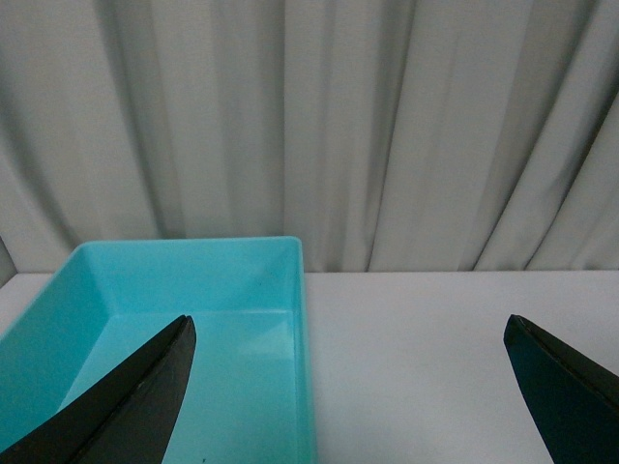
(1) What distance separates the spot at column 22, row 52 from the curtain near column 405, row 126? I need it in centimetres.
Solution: Estimated: 39 cm.
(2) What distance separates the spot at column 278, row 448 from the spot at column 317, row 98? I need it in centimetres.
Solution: Estimated: 33 cm.
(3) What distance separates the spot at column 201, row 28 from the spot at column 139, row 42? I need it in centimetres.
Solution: Estimated: 7 cm.
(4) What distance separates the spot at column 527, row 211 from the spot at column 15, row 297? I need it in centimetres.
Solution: Estimated: 67 cm.
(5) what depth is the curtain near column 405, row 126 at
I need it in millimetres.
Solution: Its depth is about 412 mm.
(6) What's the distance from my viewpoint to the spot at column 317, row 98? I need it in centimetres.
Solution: Roughly 39 cm from the viewpoint.
